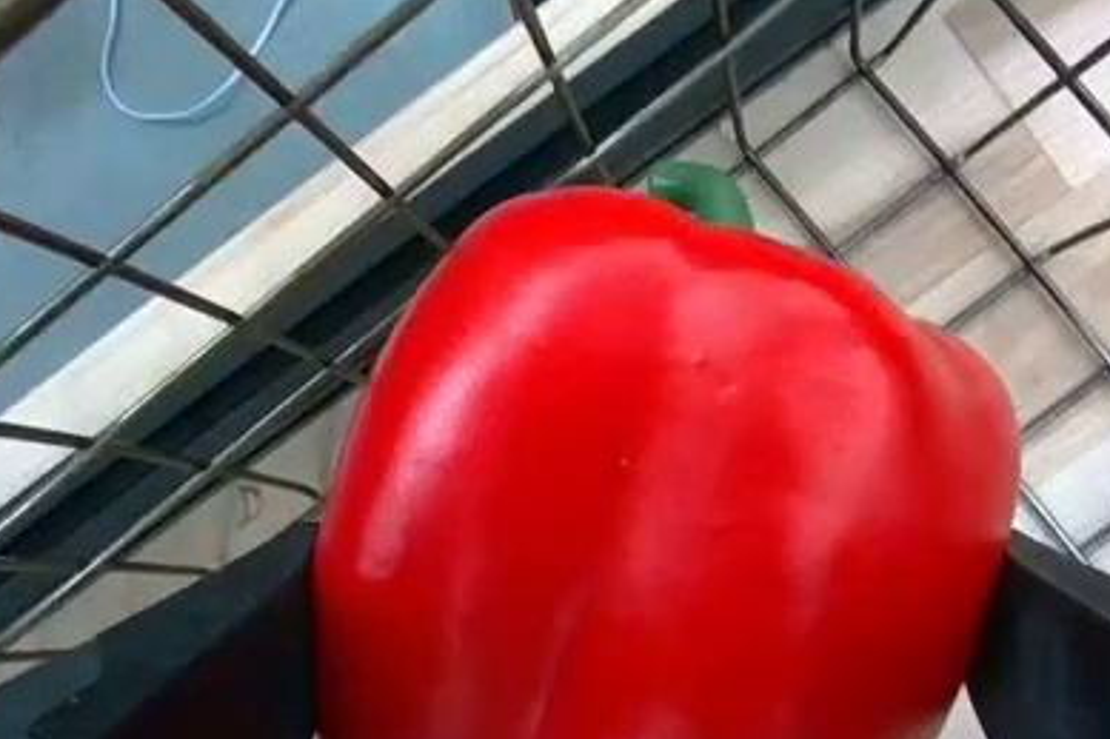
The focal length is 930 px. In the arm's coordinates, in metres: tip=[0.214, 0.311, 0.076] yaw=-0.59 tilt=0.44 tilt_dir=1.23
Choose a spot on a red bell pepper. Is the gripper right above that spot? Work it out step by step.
Red bell pepper: pixel (671, 537)
Spot straight below the gripper: (647, 563)
Gap right in the picture ≈ 0.004 m
Gap up in the picture ≈ 0.005 m
Picture right, in the arm's axes = (cos(yaw), sin(yaw)) = (cos(-0.59), sin(-0.59)) = (0.831, -0.556)
Picture up, in the arm's axes = (-sin(yaw), cos(yaw)) = (0.556, 0.831)
Move = gap right * picture right + gap up * picture up = 0.004 * (0.831, -0.556) + 0.005 * (0.556, 0.831) = (0.006, 0.002) m
New position = tip + move = (0.214, 0.311) + (0.006, 0.002) = (0.220, 0.313) m
Length of the move = sqrt(0.006^2 + 0.002^2) = 0.006 m
Lined up (within 0.02 m)? 0.006 < 0.02, so yes
